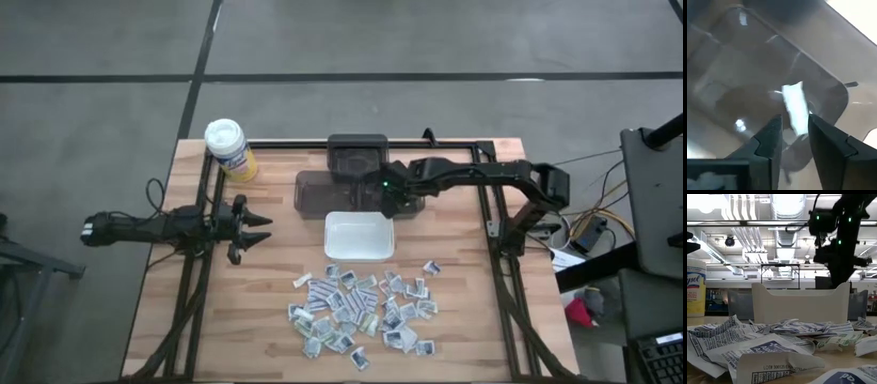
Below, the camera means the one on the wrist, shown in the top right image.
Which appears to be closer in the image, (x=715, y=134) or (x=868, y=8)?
(x=715, y=134)

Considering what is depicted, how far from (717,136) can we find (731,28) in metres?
0.118

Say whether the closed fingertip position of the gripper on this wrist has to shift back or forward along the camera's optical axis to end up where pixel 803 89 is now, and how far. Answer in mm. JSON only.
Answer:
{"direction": "forward", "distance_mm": 86}

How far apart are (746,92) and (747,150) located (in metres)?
0.131

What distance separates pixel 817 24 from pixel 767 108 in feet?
0.376

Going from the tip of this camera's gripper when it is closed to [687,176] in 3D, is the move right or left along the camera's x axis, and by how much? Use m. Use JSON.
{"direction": "left", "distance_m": 0.030}

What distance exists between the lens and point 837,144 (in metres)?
0.069

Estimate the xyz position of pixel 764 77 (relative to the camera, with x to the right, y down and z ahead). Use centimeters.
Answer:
(-2.0, -1.9, 19.1)

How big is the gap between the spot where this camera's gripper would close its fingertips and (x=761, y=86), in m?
0.093

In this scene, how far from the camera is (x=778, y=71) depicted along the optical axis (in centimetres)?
19.3

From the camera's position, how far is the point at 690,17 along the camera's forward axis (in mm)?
180

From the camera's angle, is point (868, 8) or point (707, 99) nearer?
point (707, 99)

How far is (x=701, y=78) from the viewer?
0.184 m

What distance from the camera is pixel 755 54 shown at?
0.191 meters

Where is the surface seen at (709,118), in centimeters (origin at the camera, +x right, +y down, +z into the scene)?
(-7.7, 2.6, 18.4)

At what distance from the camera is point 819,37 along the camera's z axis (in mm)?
201

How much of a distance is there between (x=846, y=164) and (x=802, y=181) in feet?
0.504

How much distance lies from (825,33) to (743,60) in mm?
100

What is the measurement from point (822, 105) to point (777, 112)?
5.3 cm

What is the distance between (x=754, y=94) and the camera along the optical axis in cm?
19.0

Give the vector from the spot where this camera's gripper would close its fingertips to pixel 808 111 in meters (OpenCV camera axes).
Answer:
(0.018, 0.000, 0.086)

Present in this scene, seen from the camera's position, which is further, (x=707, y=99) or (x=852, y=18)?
(x=852, y=18)

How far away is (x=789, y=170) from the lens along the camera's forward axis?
19.5 cm

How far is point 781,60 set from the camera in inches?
7.64

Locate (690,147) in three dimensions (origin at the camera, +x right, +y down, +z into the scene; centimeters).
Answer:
(-9.7, 5.6, 18.2)
